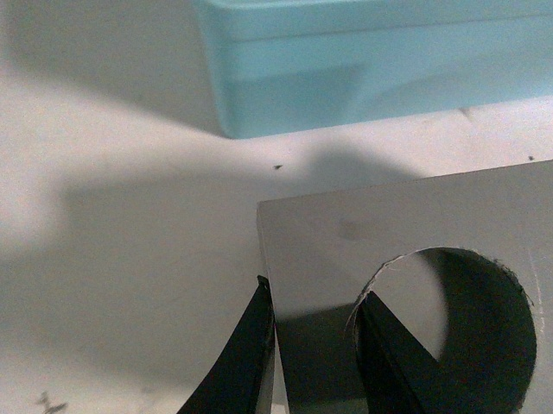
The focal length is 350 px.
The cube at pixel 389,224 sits 9.1 centimetres from the camera.
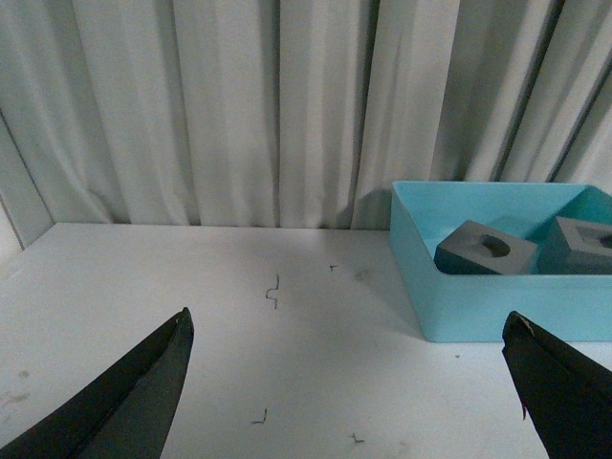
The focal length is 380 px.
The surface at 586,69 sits 48.9 centimetres from the camera.
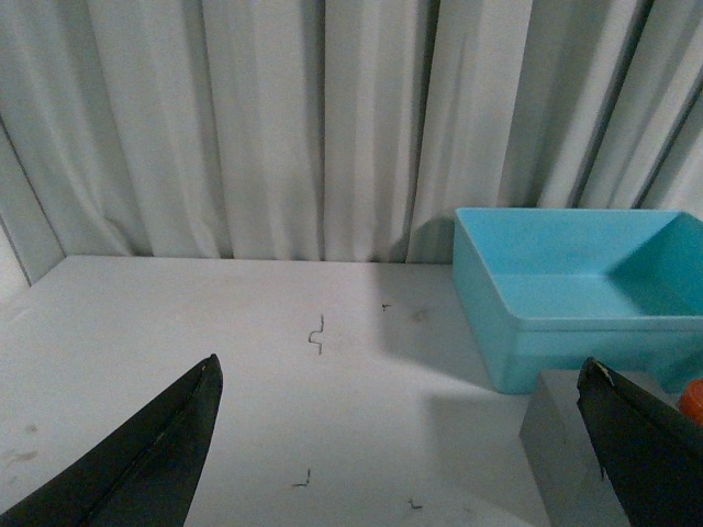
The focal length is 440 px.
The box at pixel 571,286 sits 60.5 centimetres from the camera.
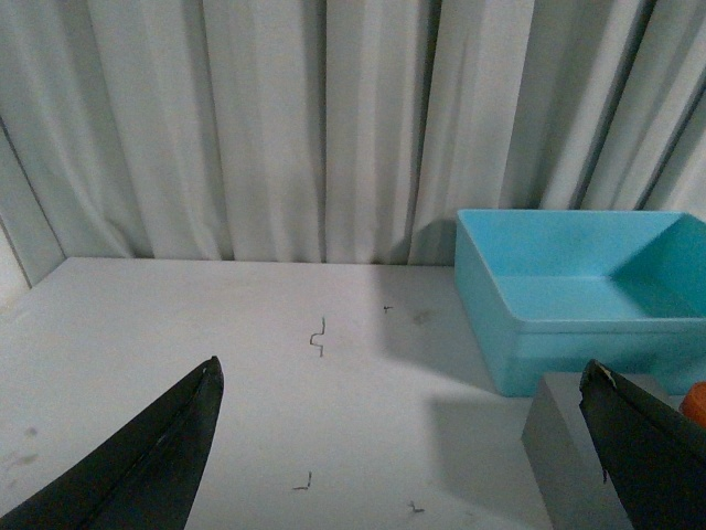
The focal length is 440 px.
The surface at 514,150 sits 56.1 centimetres from the camera.
